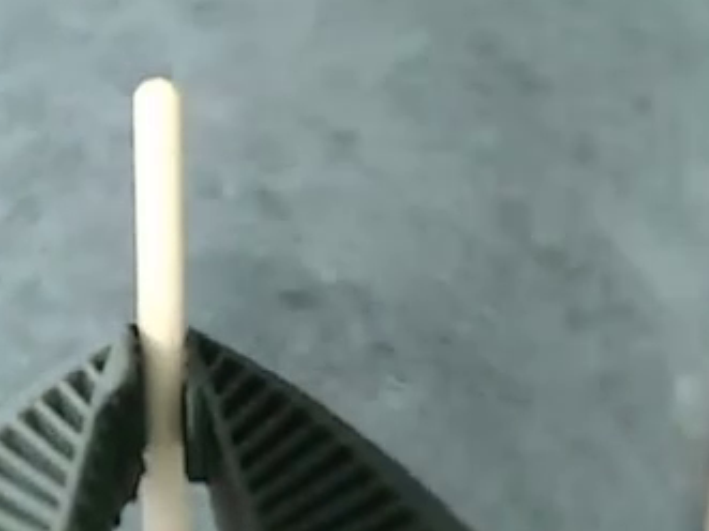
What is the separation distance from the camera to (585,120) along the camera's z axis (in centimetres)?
18.2

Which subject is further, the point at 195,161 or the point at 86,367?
the point at 195,161

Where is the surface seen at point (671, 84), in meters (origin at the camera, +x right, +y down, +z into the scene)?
(0.058, -0.033, 0.185)

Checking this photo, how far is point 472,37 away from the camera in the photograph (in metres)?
0.180

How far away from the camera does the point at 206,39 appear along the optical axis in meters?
0.170

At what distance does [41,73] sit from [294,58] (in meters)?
0.045

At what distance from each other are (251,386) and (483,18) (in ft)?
0.314

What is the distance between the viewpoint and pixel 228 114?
16.9 cm

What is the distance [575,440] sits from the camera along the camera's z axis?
0.175 meters

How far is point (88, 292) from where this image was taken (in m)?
0.160

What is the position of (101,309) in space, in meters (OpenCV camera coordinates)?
(-0.043, 0.008, 0.160)

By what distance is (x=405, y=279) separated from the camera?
0.565ft

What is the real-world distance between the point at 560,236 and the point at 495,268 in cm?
1.4

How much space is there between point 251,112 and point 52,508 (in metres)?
0.094

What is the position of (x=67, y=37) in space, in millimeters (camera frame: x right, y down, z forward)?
(-50, -40, 165)

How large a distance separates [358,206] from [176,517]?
67 millimetres

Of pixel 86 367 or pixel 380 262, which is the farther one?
pixel 380 262

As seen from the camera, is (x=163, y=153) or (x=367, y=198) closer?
(x=163, y=153)

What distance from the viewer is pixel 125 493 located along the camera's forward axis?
113 mm

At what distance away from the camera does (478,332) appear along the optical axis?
17.4cm

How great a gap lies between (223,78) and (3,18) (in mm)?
40
